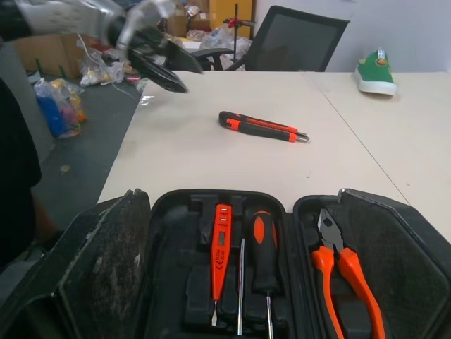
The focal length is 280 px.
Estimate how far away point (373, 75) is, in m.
0.590
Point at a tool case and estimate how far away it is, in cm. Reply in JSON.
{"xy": [125, 273], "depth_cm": 7.4}
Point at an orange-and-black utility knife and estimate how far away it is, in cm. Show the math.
Location: (240, 123)
Edge pixels: (219, 117), (308, 140)
Apparent size = √((308 − 219)² + (140 − 117)²) = 92 px
Physical size ≈ 15.3 cm
Depth = focal length × physical size / apparent size = 280 × 15.3 / 92 = 46.6 cm
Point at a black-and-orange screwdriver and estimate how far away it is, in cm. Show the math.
Location: (263, 236)
Edge pixels: (254, 275), (276, 274)
Apparent size = √((276 − 254)² + (275 − 274)²) = 22 px
Physical size ≈ 1.9 cm
Depth = focal length × physical size / apparent size = 280 × 1.9 / 22 = 24.2 cm
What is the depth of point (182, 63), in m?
0.460
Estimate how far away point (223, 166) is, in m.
0.395
